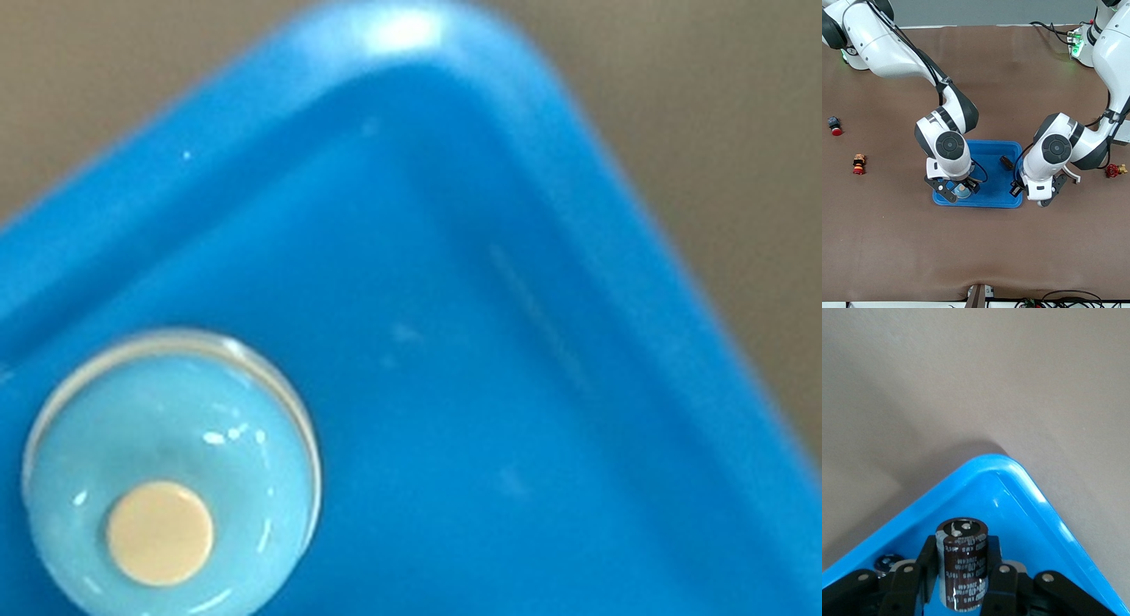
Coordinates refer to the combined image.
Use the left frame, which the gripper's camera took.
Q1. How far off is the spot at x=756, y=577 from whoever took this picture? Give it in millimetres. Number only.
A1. 246

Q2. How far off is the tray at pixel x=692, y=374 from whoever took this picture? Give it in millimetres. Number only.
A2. 224

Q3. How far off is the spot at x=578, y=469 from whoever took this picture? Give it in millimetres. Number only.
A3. 252

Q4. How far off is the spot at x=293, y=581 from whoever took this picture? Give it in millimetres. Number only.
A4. 247

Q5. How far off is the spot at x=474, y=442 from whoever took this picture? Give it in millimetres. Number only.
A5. 248

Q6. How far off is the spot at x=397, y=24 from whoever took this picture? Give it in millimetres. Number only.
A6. 204

